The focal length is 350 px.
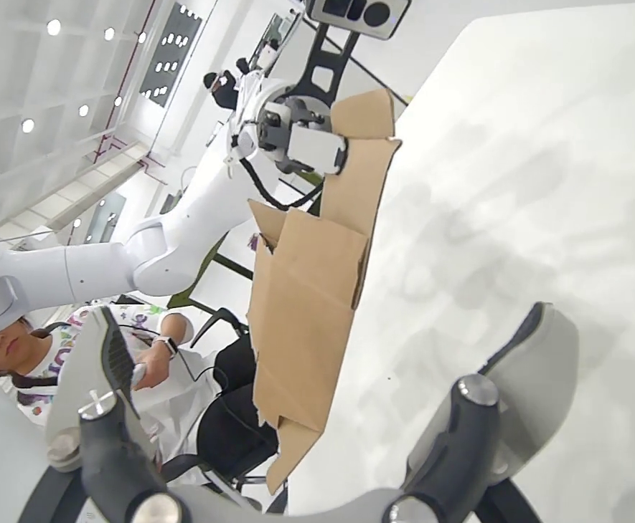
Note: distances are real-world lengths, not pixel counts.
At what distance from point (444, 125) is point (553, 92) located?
0.540 ft

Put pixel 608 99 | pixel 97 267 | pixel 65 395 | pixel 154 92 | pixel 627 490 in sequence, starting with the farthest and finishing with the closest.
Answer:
pixel 154 92
pixel 97 267
pixel 608 99
pixel 627 490
pixel 65 395

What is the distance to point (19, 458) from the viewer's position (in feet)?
1.062

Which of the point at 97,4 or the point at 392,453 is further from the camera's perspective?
the point at 97,4

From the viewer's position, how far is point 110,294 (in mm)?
560

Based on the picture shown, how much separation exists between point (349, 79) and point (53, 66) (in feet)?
17.253

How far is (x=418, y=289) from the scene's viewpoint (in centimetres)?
37.6

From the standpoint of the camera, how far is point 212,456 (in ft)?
2.502

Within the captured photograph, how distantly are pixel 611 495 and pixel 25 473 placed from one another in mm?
505

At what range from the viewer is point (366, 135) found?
179mm

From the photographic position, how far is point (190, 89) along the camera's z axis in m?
5.739

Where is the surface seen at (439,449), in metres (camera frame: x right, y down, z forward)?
(0.024, 0.037, 0.066)

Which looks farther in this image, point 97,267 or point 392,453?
point 97,267

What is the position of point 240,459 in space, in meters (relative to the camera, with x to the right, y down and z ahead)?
(-0.187, 0.471, 0.774)

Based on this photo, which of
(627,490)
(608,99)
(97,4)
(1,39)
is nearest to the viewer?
(627,490)

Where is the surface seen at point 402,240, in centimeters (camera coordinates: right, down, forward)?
(10.6, -2.9, 44.8)

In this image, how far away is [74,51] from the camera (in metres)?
4.724

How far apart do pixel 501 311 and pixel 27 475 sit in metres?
0.499

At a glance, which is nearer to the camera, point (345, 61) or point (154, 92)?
point (345, 61)

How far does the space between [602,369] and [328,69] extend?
1.007 feet

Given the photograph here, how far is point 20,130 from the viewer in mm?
4508

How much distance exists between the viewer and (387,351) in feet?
1.233

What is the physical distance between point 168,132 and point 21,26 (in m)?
2.349
